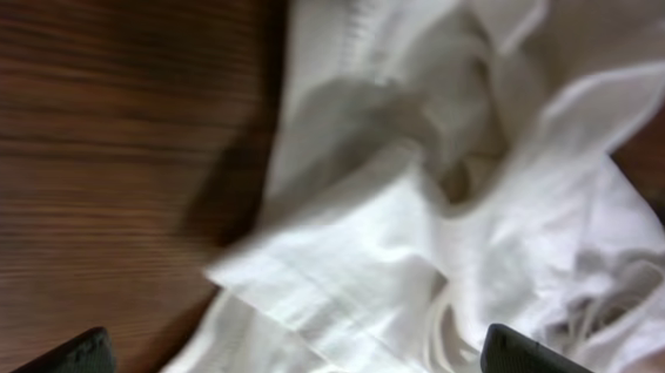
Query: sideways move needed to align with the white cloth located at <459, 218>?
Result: 2.6 in to the right.
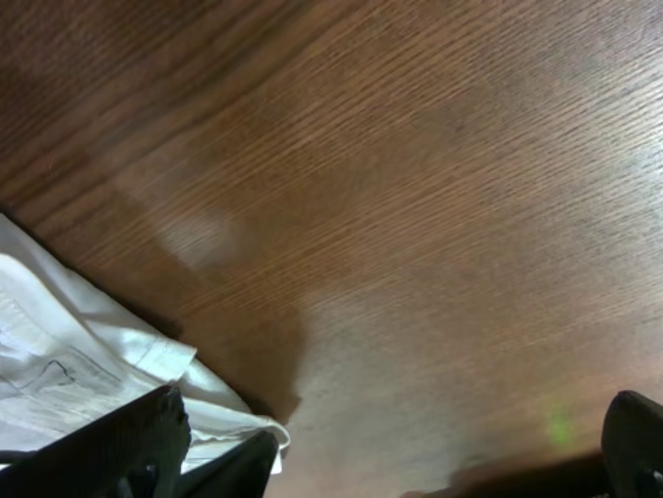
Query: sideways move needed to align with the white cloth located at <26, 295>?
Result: 7.2 in to the left.
